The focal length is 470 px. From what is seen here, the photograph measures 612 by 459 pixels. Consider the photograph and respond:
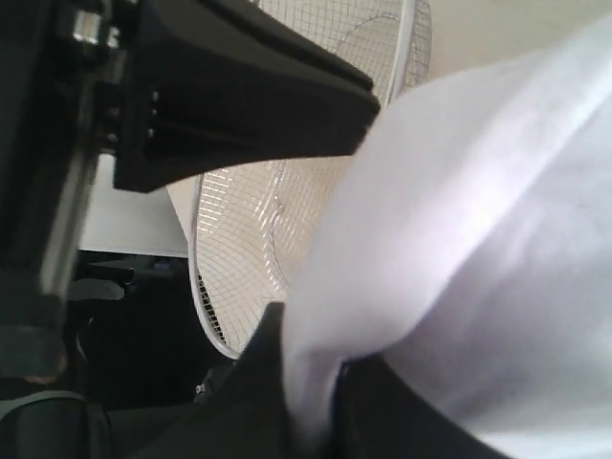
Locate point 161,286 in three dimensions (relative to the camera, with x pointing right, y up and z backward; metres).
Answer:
(-0.351, -0.186, -1.156)

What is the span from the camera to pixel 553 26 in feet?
0.761

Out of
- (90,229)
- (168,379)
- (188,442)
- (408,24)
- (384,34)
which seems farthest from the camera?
(168,379)

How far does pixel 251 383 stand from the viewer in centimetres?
7.7

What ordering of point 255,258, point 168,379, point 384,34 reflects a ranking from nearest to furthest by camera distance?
1. point 384,34
2. point 255,258
3. point 168,379

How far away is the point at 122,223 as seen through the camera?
0.780m

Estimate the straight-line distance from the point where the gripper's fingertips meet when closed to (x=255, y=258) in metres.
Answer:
0.312

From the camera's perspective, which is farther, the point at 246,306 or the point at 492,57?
the point at 246,306

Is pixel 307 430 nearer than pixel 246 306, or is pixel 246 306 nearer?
pixel 307 430

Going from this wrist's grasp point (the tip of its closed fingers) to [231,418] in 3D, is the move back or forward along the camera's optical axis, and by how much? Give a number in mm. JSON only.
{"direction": "back", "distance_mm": 51}

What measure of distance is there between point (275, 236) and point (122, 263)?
942 mm

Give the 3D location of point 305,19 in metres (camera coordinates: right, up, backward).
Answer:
(0.001, 0.160, -0.396)

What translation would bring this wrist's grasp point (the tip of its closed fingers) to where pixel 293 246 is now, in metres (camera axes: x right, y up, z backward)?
(-0.011, 0.004, -0.267)

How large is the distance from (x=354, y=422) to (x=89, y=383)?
106.4cm

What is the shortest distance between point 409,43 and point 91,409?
1.098 ft

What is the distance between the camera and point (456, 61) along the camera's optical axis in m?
0.277

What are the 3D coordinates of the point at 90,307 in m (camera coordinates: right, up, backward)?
(-0.508, -0.230, -1.126)

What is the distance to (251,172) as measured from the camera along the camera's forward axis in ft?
1.448

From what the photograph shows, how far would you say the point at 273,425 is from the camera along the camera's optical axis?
6.6 centimetres

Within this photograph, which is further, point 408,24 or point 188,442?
point 408,24

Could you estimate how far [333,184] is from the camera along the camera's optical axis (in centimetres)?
35.6

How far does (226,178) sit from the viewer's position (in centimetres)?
44.0

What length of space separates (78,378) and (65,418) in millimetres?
725

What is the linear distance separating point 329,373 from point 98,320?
113.3cm

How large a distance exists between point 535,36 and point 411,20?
0.227 ft

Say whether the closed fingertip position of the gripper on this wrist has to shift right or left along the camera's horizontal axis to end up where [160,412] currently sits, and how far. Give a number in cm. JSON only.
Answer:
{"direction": "left", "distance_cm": 11.7}

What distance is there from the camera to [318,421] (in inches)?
2.88
